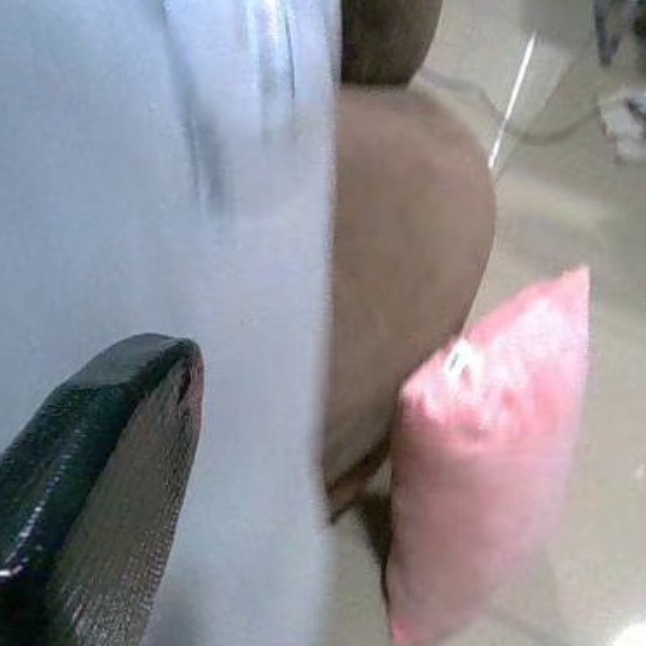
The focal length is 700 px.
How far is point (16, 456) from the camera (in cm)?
6.7
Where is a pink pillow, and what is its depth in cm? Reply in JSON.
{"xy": [492, 442], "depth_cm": 61.2}
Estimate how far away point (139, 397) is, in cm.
7.7
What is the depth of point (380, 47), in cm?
86.5
